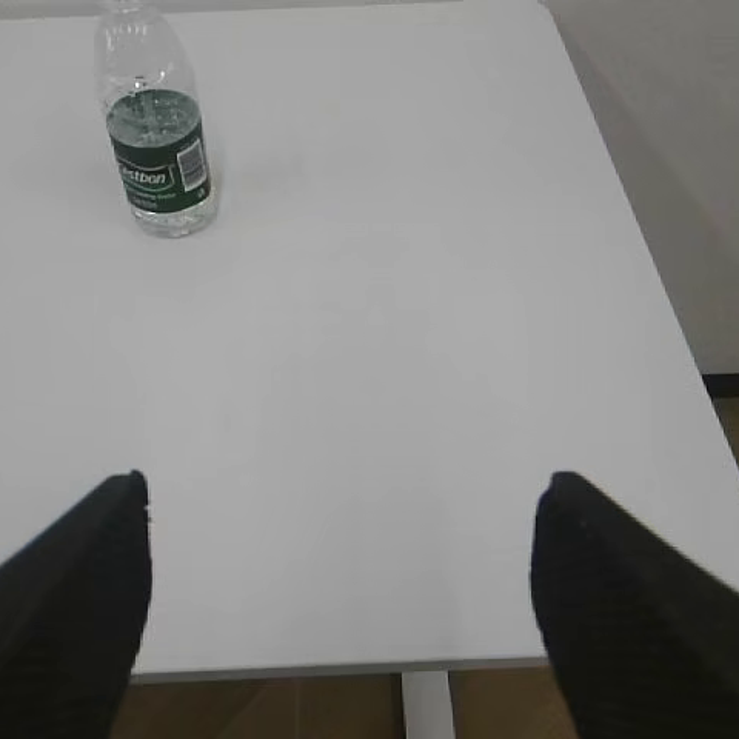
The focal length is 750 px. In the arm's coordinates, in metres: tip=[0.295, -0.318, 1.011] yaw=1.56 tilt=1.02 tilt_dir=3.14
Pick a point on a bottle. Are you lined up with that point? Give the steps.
Bottle: at (150, 107)
Spot straight below the gripper: (335, 722)
Error right in the picture ≈ -0.104 m
Error up in the picture ≈ 0.323 m
Picture right, in the arm's axes = (cos(yaw), sin(yaw)) = (cos(1.56), sin(1.56)) = (0.011, 1.000)
Picture up, in the arm's axes = (-sin(yaw), cos(yaw)) = (-1.000, 0.011)
Move = error right × picture right + error up × picture up = -0.104 × (0.011, 1.000) + 0.323 × (-1.000, 0.011) = (-0.324, -0.100) m
New position = tip + move = (0.295, -0.318) + (-0.324, -0.100) = (-0.029, -0.418) m
Distance to move = √((-0.324)² + (-0.100)²) = 0.339 m
Lined up (within 0.02 m)? 0.339 ≥ 0.02, so no
